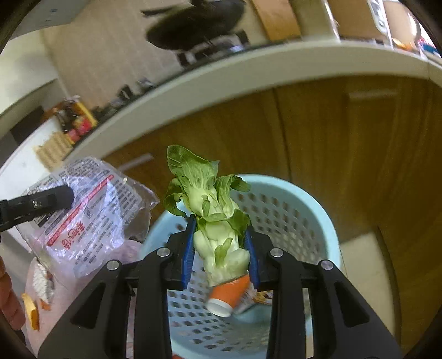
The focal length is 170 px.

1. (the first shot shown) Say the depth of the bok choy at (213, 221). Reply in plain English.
It's 4.1in away.
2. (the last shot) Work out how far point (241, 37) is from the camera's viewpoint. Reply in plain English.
14.6in or so.
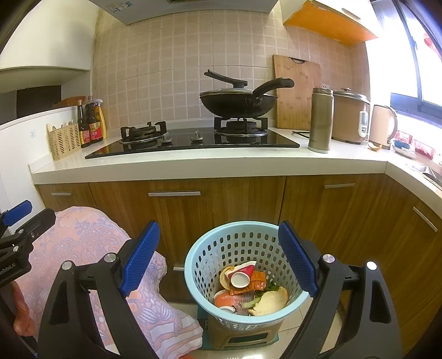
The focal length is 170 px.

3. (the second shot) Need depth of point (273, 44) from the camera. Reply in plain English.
Depth: 28.5in.
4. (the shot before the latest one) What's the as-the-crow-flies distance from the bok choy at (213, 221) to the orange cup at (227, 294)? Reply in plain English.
approx 10.5in
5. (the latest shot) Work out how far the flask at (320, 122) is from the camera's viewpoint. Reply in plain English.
Around 15.7in.
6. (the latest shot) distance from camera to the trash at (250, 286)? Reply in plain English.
15.3in.
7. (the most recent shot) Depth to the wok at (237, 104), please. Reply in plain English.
20.8in or so.
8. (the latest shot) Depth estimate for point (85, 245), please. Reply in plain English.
Maybe 9.9in.
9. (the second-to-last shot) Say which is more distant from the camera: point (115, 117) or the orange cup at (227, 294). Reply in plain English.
The orange cup at (227, 294), it's more distant.
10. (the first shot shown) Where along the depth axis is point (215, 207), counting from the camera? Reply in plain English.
4.5in from the camera.
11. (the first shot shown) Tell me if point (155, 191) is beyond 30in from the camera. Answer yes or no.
no
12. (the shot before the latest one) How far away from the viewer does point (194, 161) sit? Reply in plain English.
Looks like 5.4in.
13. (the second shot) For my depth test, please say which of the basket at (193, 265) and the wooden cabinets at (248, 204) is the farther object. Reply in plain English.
That would be the wooden cabinets.
